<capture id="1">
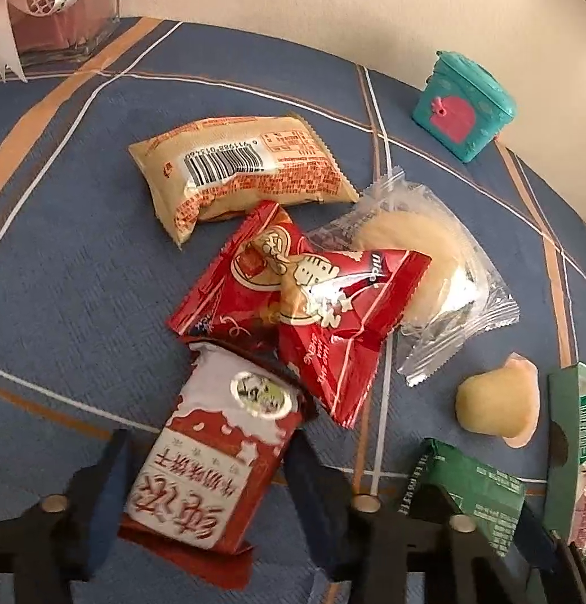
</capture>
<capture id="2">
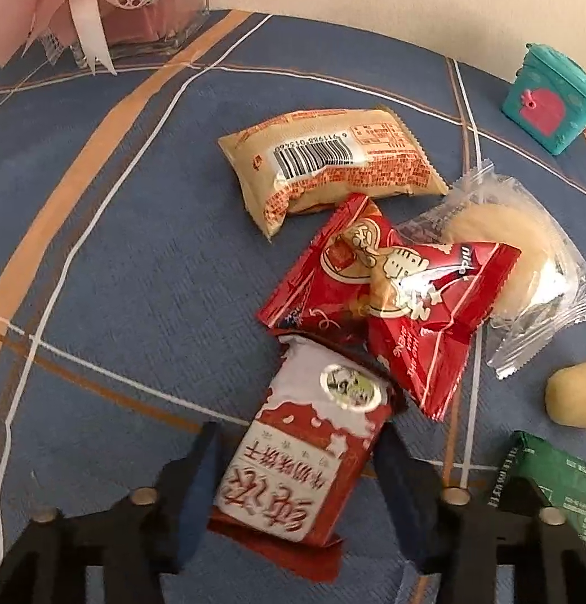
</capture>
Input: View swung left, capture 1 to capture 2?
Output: yes
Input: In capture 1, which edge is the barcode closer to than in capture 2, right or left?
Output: left
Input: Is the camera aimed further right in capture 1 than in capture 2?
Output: yes
